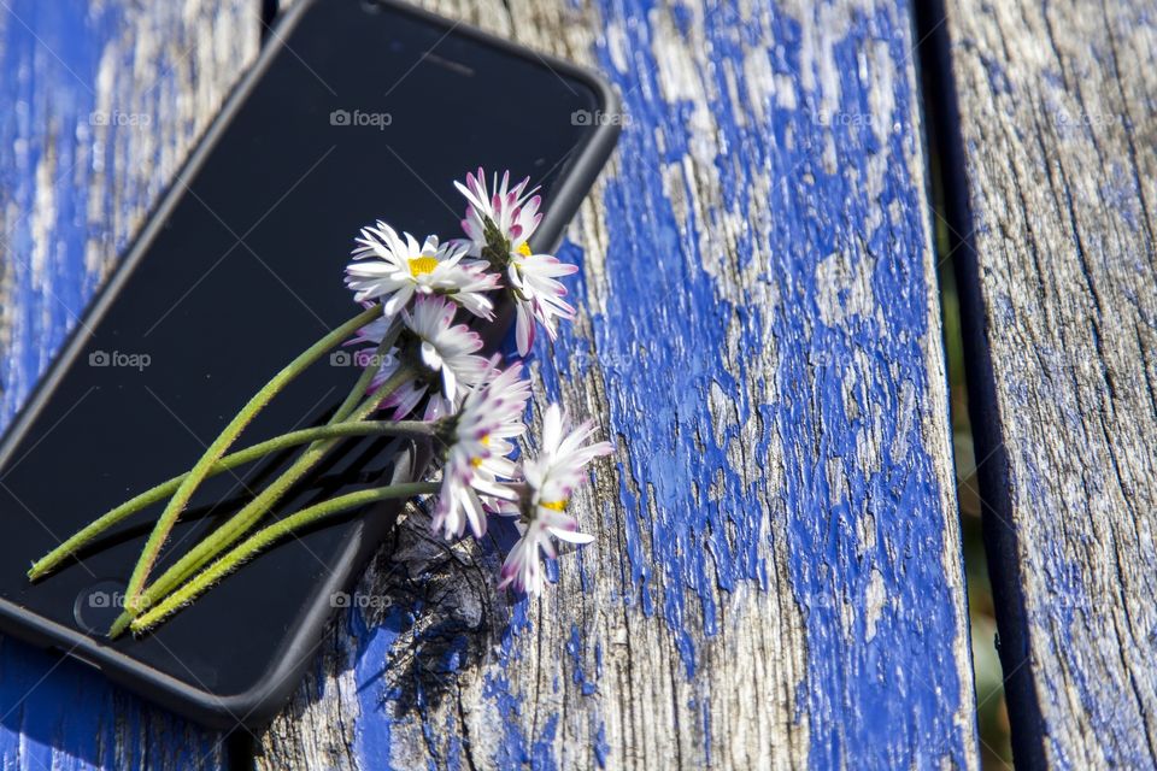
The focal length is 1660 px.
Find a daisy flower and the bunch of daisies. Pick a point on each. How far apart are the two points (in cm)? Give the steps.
Daisy flower: pixel (550, 499), depth ~ 28.6 cm
Bunch of daisies: pixel (405, 400), depth ~ 29.9 cm
Offset across the image ~ 3.1 cm
Depth offset = 29.9 - 28.6 = 1.3 cm
Total distance = sqrt(offset across the image**2 + depth offset**2) = sqrt(3.1**2 + 1.3**2) = 3.4 cm
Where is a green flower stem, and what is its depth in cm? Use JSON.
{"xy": [223, 468], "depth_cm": 29.7}
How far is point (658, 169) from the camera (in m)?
0.364
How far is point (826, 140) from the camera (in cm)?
36.7
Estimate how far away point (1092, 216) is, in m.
0.356
